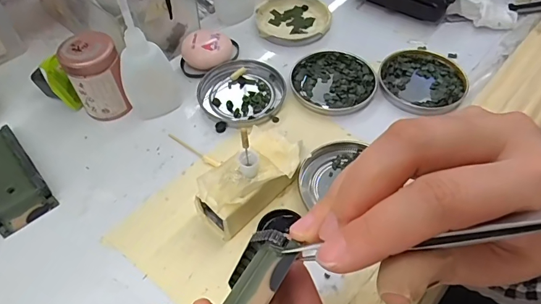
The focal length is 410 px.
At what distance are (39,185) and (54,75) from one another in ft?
0.322

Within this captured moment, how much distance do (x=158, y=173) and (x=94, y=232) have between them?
0.213 ft

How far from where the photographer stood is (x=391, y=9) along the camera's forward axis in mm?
453

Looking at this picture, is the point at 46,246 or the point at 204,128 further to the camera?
the point at 204,128

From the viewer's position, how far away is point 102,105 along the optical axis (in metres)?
0.352

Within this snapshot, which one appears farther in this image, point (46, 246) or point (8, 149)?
point (8, 149)

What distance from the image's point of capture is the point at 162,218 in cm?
30.6

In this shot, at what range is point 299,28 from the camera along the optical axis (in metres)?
0.441

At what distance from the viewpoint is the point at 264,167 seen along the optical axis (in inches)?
11.61

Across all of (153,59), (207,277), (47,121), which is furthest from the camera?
(47,121)

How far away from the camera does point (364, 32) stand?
0.453m

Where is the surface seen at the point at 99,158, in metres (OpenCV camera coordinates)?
(-0.143, 0.005, 0.340)

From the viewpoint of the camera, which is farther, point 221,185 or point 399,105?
point 399,105

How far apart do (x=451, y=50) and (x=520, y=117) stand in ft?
0.972

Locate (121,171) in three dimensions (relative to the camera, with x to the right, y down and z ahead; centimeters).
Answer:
(-12.1, 1.6, 33.3)

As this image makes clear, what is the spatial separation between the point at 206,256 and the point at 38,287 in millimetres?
115

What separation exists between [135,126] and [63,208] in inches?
3.52

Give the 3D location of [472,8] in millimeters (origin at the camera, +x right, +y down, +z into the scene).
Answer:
(215, -152, 432)

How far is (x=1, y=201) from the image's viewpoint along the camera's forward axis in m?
0.303

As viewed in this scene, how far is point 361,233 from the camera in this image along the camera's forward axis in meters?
0.135

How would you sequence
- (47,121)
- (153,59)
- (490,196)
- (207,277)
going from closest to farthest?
(490,196), (207,277), (153,59), (47,121)

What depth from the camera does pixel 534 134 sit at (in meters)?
0.144

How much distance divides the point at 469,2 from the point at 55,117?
0.427m
